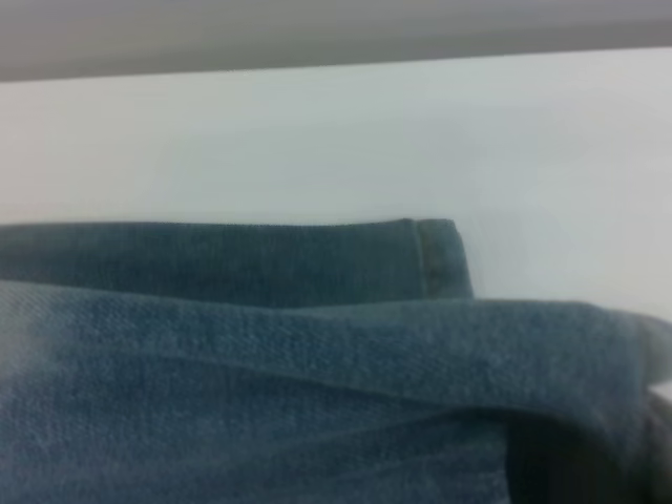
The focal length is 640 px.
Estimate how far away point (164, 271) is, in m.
0.277
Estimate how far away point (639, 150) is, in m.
0.287
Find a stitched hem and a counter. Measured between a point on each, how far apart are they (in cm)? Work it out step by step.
Stitched hem: at (437, 258), depth ≈ 27.1 cm
Counter: at (420, 135), depth ≈ 30.3 cm
Offset across the image ≈ 5.8 cm
Depth offset = 30.3 - 27.1 = 3.2 cm
Total distance = sqrt(offset across the image^2 + depth offset^2) = sqrt(5.8^2 + 3.2^2) = 6.6 cm
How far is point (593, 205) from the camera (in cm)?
27.6
